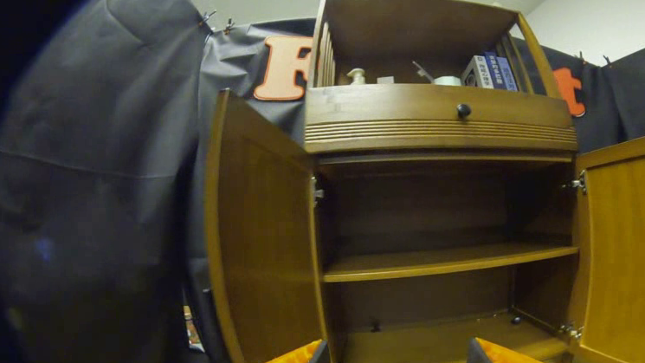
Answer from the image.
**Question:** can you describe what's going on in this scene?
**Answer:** a brown wooden cabinet stands with both lower doors swung open, showing an empty-looking space split by a shelf. a few small items and some upright books or boxes sit in the open section at the top. dark sheets with orange letter shapes hang behind it, and orange gripper tips poke in at the bottom.

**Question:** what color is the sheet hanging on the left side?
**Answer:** dark grey or black

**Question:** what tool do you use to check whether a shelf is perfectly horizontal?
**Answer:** a spirit level

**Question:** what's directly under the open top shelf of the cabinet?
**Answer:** a drawer with a round knob

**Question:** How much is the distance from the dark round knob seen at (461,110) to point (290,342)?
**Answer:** 47.0 centimeters.

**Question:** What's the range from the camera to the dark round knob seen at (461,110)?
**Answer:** 41.7 centimeters.

